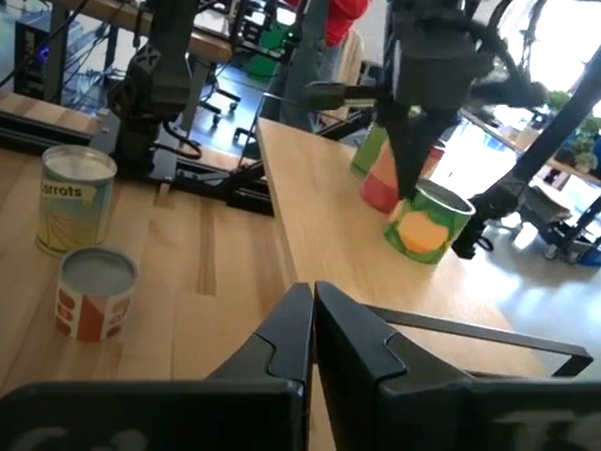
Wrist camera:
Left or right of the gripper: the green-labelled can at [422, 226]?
right
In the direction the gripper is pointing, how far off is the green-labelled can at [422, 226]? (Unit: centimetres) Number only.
25.0
